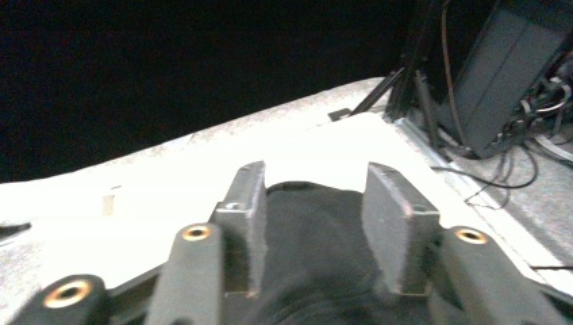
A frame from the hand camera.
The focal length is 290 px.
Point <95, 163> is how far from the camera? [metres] Approximately 1.165 m.
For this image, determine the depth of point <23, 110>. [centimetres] Approximately 92.1 cm.
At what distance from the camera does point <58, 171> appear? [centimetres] Approximately 113.1 cm.
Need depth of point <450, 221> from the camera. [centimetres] Approximately 44.1 cm.
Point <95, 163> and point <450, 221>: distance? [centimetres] Approximately 124.5 cm.
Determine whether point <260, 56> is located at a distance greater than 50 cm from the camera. Yep.
